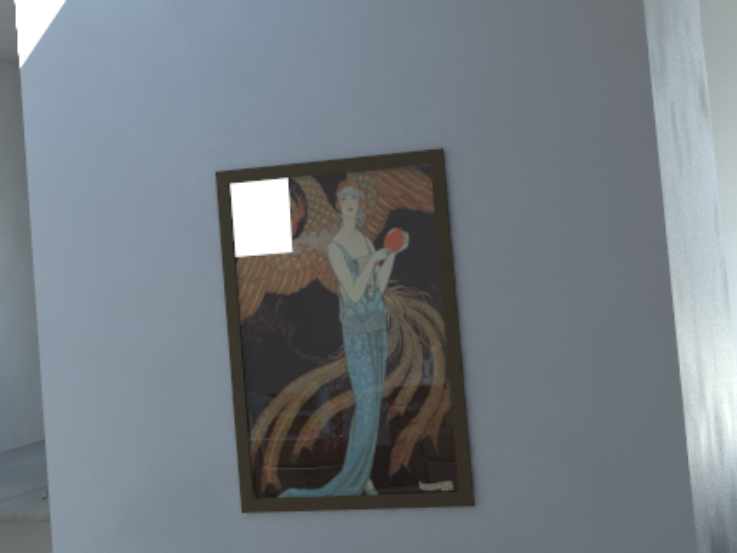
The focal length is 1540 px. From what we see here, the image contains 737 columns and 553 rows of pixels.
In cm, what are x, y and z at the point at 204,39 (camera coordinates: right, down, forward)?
(-51, -74, 479)

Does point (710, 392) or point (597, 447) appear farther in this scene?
point (710, 392)

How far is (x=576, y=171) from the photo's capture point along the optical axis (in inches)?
175

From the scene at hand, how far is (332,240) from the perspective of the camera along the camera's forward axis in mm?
4677

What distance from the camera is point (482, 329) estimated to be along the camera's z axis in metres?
4.55

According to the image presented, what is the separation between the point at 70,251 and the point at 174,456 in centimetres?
73

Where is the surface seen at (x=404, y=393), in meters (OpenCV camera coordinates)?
(0.11, 0.34, 4.63)

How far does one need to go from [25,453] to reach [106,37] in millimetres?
7027

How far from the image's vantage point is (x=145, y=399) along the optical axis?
4909mm

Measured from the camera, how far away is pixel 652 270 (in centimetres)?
438

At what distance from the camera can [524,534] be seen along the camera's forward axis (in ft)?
14.9

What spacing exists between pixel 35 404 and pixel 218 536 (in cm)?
754

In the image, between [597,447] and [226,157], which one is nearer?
[597,447]

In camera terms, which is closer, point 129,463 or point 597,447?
point 597,447

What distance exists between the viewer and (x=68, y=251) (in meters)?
4.97

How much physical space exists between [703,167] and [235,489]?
197 cm

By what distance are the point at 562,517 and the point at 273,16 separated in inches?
67.9

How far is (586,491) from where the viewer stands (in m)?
4.48

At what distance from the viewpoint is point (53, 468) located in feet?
16.5

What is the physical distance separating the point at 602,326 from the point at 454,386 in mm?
474

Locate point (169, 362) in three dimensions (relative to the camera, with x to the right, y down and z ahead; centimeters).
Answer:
(-62, 27, 488)
